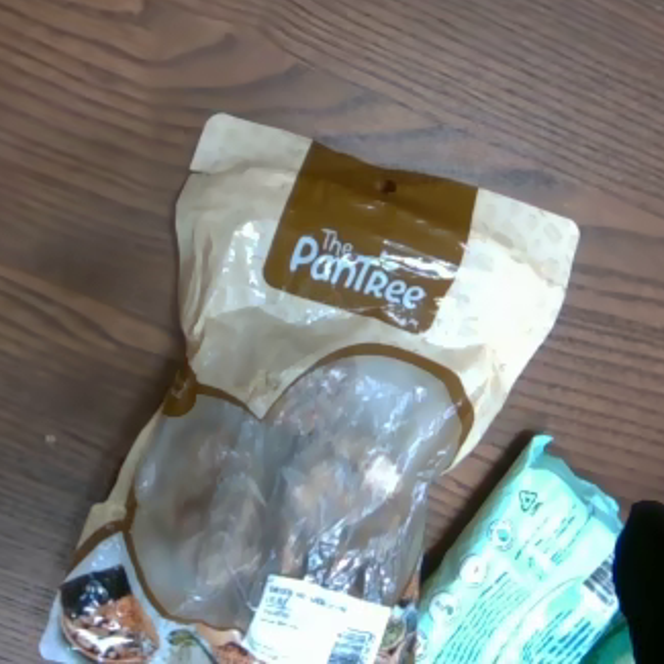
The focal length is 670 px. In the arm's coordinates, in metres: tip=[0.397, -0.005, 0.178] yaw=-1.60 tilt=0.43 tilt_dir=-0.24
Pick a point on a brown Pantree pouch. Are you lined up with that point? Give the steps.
Brown Pantree pouch: pixel (374, 276)
Spot straight below the gripper: (242, 375)
Offset right in the image: about 0.050 m
Offset up in the image: about 0.036 m
Image right, in the arm's axes = (cos(yaw), sin(yaw)) = (cos(-1.60), sin(-1.60)) = (-0.029, -1.000)
Image up, in the arm's axes = (-sin(yaw), cos(yaw)) = (1.000, -0.029)
Move = offset right * image right + offset up * image up = 0.050 * (-0.029, -1.000) + 0.036 * (1.000, -0.029) = (0.035, -0.051) m
New position = tip + move = (0.397, -0.005) + (0.035, -0.051) = (0.432, -0.056) m
Length of the move = sqrt(0.035^2 + (-0.051)^2) = 0.062 m
Lined up (within 0.02 m)? 0.062 >= 0.02, so no
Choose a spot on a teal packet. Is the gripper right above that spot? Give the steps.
Teal packet: pixel (519, 601)
Spot straight below the gripper: (242, 375)
Offset right in the image: about 0.115 m
Offset up in the image: about -0.096 m
Image right, in the arm's axes = (cos(yaw), sin(yaw)) = (cos(-1.60), sin(-1.60)) = (-0.029, -1.000)
Image up, in the arm's axes = (-sin(yaw), cos(yaw)) = (1.000, -0.029)
Move = offset right * image right + offset up * image up = 0.115 * (-0.029, -1.000) + (-0.096) * (1.000, -0.029) = (-0.099, -0.112) m
New position = tip + move = (0.397, -0.005) + (-0.099, -0.112) = (0.298, -0.117) m
Length of the move = sqrt((-0.099)^2 + (-0.112)^2) = 0.149 m
Lined up (within 0.02 m)? 0.149 >= 0.02, so no
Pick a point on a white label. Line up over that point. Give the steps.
White label: pixel (315, 624)
Spot straight below the gripper: (242, 375)
Offset right in the image: about 0.029 m
Offset up in the image: about -0.094 m
Image right, in the arm's axes = (cos(yaw), sin(yaw)) = (cos(-1.60), sin(-1.60)) = (-0.029, -1.000)
Image up, in the arm's axes = (-sin(yaw), cos(yaw)) = (1.000, -0.029)
Move = offset right * image right + offset up * image up = 0.029 * (-0.029, -1.000) + (-0.094) * (1.000, -0.029) = (-0.095, -0.026) m
New position = tip + move = (0.397, -0.005) + (-0.095, -0.026) = (0.302, -0.031) m
Length of the move = sqrt((-0.095)^2 + (-0.026)^2) = 0.098 m
Lined up before moving (within 0.02 m)? 0.098 >= 0.02, so no
